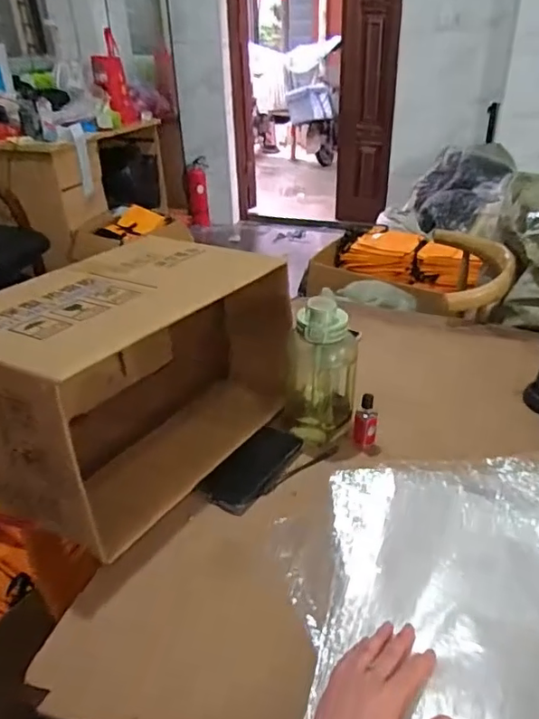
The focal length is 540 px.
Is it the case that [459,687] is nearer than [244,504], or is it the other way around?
[459,687]

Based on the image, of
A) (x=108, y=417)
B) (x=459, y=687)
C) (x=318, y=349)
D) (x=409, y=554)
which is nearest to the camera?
(x=459, y=687)

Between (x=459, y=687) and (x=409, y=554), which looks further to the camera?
(x=409, y=554)

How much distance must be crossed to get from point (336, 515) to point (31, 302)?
46.8 centimetres

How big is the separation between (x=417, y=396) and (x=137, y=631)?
1.616ft

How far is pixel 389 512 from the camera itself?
2.107 ft

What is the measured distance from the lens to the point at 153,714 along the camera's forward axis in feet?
2.155

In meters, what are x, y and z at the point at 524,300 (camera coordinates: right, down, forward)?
(0.592, -0.135, 1.208)

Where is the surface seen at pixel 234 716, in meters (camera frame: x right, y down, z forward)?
(-0.044, 0.467, 0.702)

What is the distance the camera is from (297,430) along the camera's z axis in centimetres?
81.1

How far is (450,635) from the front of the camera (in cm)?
52.9

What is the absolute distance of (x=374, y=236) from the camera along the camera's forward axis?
8.910 feet

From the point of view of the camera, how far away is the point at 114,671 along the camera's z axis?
63.2cm

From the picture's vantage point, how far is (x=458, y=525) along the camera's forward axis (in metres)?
0.628

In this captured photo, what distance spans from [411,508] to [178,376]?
0.561 m

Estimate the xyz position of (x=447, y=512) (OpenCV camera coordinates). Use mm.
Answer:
(220, 189, 644)

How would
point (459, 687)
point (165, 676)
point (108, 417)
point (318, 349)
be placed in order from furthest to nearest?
point (108, 417) > point (318, 349) > point (165, 676) > point (459, 687)

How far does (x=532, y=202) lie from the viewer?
148.2cm

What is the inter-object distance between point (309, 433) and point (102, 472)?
1.010 feet

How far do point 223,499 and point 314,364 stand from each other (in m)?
0.238

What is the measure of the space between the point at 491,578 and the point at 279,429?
14.82 inches

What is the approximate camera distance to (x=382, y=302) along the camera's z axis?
153.4 centimetres
